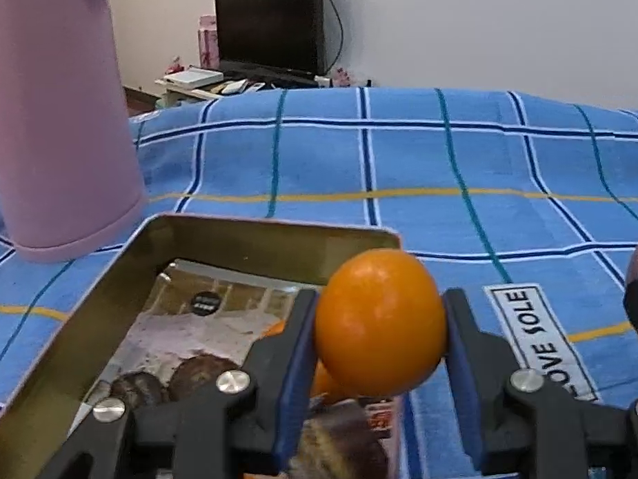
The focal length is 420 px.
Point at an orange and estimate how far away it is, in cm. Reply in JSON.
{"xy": [379, 321], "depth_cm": 9.5}
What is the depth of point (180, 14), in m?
2.440
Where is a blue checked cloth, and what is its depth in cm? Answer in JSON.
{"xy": [531, 152], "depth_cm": 38.4}
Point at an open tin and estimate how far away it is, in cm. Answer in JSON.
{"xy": [48, 359], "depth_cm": 12.8}
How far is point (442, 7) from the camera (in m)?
1.451
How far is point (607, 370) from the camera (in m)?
0.187
